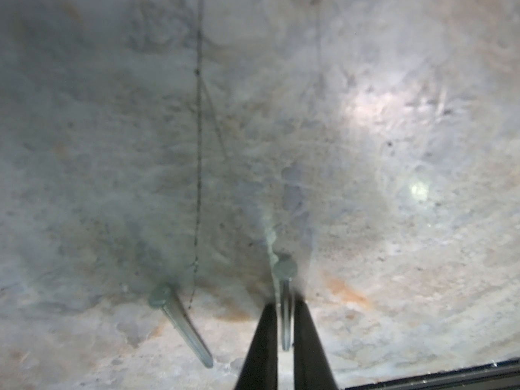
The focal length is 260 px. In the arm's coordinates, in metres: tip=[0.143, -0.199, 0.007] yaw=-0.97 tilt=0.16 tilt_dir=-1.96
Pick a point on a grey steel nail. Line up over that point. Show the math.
Grey steel nail: at (283, 273)
Spot straight below the gripper: (285, 311)
Gap right in the picture ≈ 0.000 m
Gap up in the picture ≈ 0.024 m
Picture right, in the arm's axes = (cos(yaw), sin(yaw)) = (cos(-0.97), sin(-0.97)) = (0.565, -0.825)
Picture up, in the arm's axes = (-sin(yaw), cos(yaw)) = (0.825, 0.565)
Move = gap right × picture right + gap up × picture up = 0.000 × (0.565, -0.825) + 0.024 × (0.825, 0.565) = (0.020, 0.014) m
Target = tip + move = (0.143, -0.199) + (0.020, 0.014) = (0.163, -0.185) m
Distance to move = √(0.020² + 0.014²) = 0.024 m
Lined up already (within 0.02 m)? 0.024 ≥ 0.02, so no
